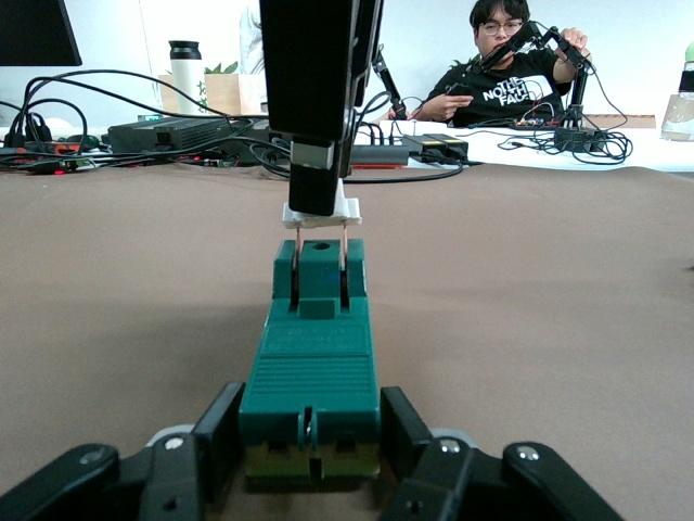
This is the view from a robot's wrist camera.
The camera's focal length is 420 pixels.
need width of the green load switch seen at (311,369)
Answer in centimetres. 4.2 cm
